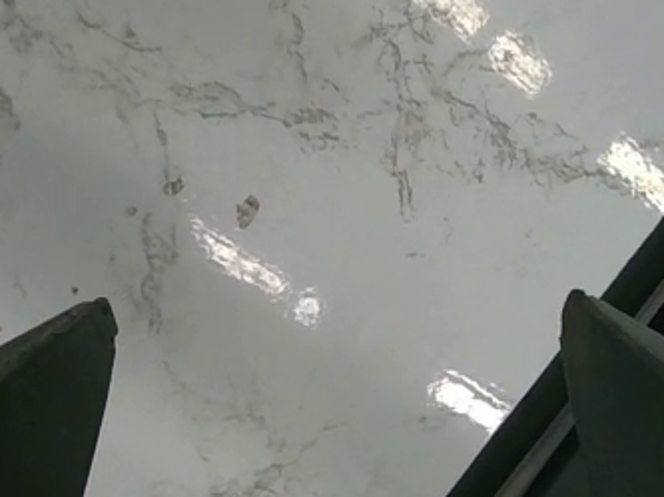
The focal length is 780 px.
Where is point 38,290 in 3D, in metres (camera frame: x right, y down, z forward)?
(-0.090, 0.013, 0.241)

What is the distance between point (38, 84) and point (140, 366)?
0.313ft

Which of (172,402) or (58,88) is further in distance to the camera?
(172,402)

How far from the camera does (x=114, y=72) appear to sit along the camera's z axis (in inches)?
8.89

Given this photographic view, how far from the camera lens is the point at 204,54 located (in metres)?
0.232

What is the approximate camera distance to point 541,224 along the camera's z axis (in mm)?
287

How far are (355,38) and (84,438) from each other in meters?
0.155

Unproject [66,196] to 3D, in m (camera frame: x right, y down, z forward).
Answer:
(-0.079, -0.016, 0.234)

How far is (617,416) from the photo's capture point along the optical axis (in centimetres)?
11.9

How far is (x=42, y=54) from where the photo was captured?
21.9cm

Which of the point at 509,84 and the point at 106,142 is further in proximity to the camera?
the point at 509,84

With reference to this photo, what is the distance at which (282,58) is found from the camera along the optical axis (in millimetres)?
239

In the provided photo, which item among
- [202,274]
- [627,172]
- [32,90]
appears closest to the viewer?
[32,90]

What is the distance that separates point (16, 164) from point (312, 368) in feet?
0.391

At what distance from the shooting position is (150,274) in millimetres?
250

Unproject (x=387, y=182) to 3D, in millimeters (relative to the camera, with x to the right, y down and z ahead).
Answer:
(19, -22, 263)

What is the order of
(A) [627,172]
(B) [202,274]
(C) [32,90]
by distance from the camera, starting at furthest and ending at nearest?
(A) [627,172]
(B) [202,274]
(C) [32,90]

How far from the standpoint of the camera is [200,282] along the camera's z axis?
0.256 m

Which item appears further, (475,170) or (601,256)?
(601,256)

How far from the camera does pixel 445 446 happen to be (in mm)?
308

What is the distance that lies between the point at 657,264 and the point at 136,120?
210mm

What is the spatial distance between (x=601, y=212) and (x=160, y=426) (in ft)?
0.583

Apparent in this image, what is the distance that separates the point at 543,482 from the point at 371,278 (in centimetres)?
12.8
